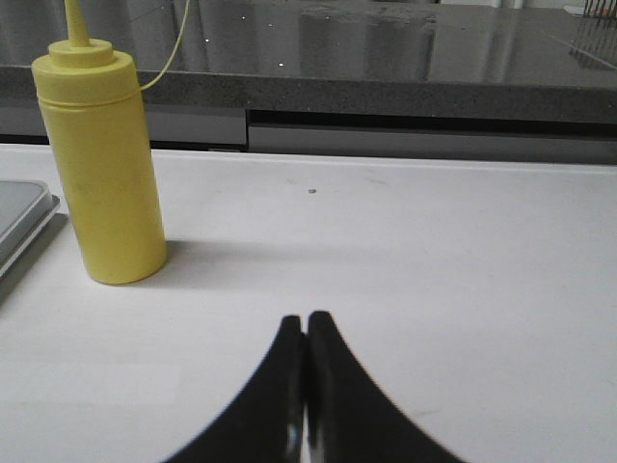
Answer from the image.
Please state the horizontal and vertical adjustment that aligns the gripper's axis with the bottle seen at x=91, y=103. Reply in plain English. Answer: Go 13.4 cm left and 3.5 cm up.
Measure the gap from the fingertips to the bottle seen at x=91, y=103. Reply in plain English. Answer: Around 24.0 cm to the bottle.
